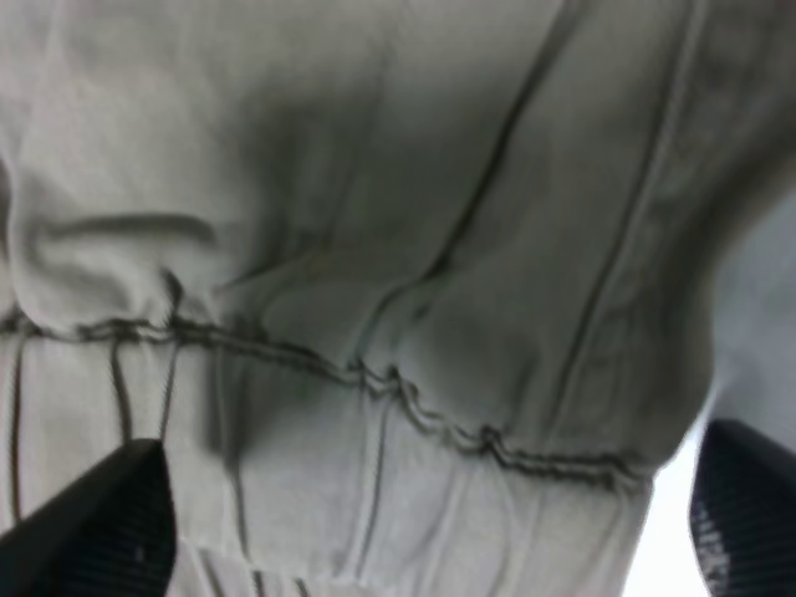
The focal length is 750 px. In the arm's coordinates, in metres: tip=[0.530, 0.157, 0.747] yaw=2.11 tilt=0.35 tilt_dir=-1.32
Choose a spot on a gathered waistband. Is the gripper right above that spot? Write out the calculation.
Gathered waistband: pixel (372, 378)
Going straight down, the gripper lands at: (425, 487)
Error right in the picture ~ -0.009 m
Error up in the picture ~ 0.018 m
Picture right, in the arm's axes = (cos(yaw), sin(yaw)) = (cos(2.11), sin(2.11)) = (-0.513, 0.858)
Picture up, in the arm's axes = (-sin(yaw), cos(yaw)) = (-0.858, -0.513)
Move = error right * picture right + error up * picture up = -0.009 * (-0.513, 0.858) + 0.018 * (-0.858, -0.513) = (-0.011, -0.017) m
Goal = tip + move = (0.530, 0.157) + (-0.011, -0.017) = (0.519, 0.140) m
Distance to move = sqrt((-0.011)**2 + (-0.017)**2) = 0.02025 m
Lined up (within 0.02 m)? 0.02025 >= 0.02, so no
